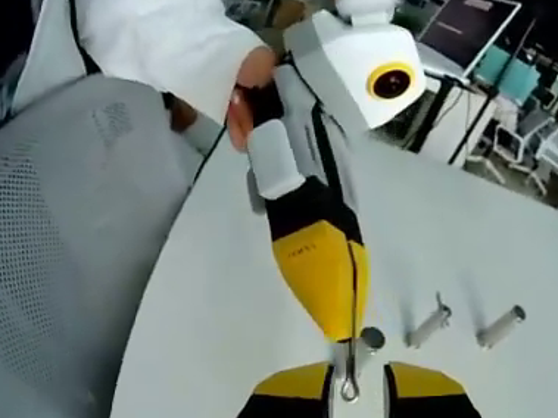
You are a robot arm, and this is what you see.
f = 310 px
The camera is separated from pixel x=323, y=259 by 11.4 centimeters.
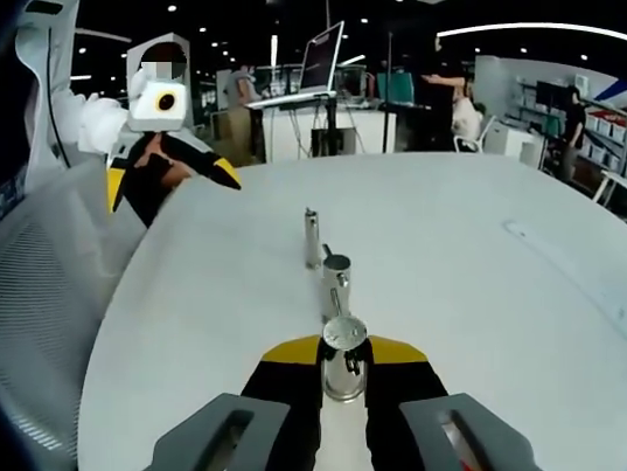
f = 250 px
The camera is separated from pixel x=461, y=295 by 21.2 centimeters.
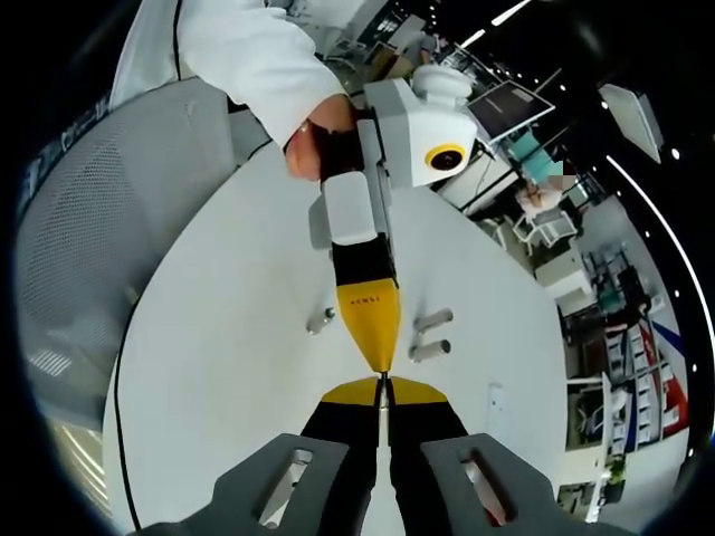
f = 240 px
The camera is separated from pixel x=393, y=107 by 10.4 centimeters.
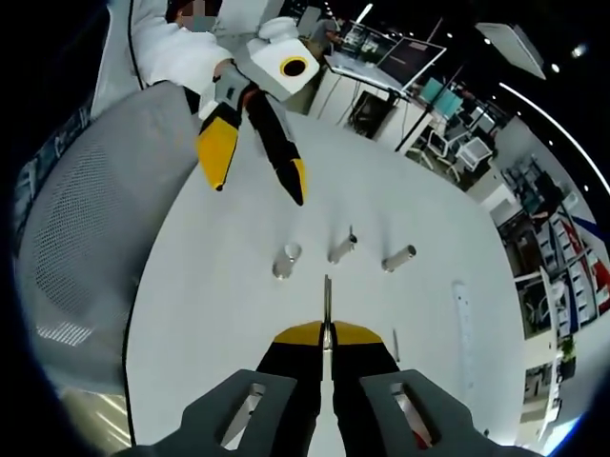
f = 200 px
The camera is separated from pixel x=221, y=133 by 10.3 centimeters.
